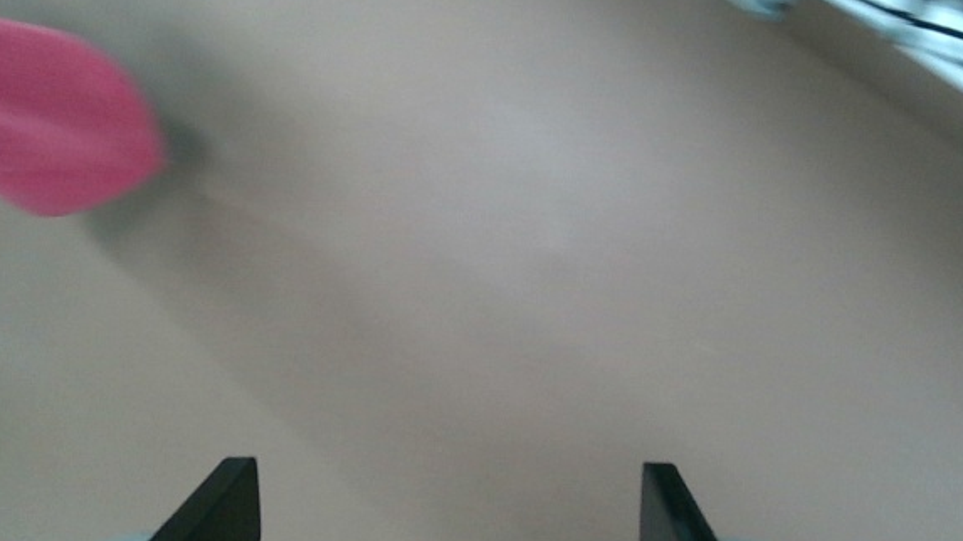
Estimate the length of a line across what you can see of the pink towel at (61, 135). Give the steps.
True size: about 15.5 cm
Endpoints: (61, 32), (61, 214)
Apparent size = 214 - 32 = 182 px
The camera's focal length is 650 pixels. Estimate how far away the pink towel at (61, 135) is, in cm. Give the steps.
Depth = focal length * true size / apparent size = 650 * 15.5 / 182 = 55.4 cm
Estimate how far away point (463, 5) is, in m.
0.588
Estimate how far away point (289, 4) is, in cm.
62.3
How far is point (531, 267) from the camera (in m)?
0.547
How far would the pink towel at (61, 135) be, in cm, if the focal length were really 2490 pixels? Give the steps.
Depth = focal length * true size / apparent size = 2490 * 15.5 / 182 = 212.1 cm
